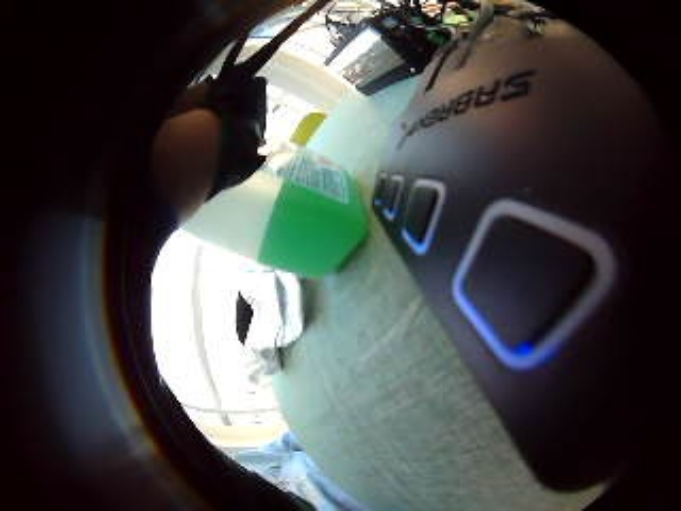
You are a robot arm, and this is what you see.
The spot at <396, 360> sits 3 in from the camera.
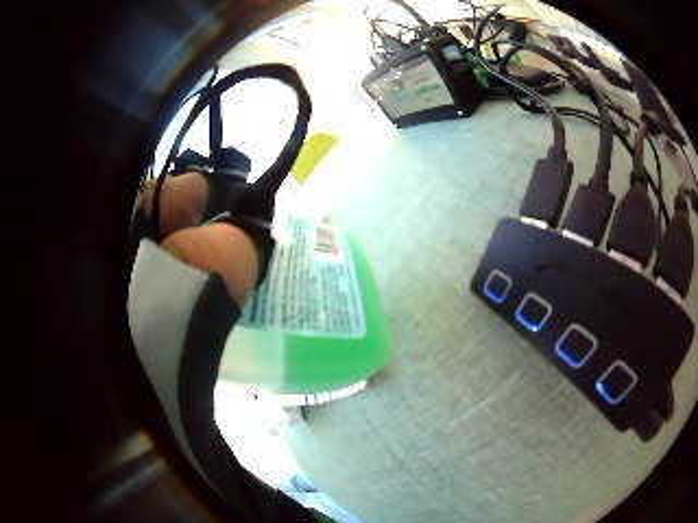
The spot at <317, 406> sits 6 in from the camera.
